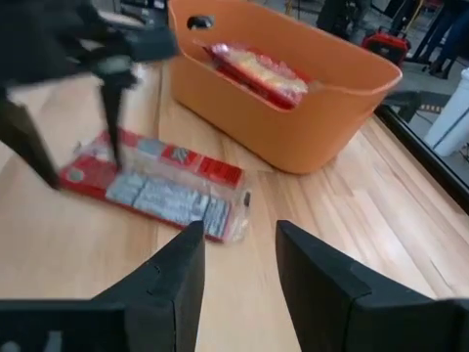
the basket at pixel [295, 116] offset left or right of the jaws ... Right 7 centimetres
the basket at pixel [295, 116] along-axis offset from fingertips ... 22 centimetres
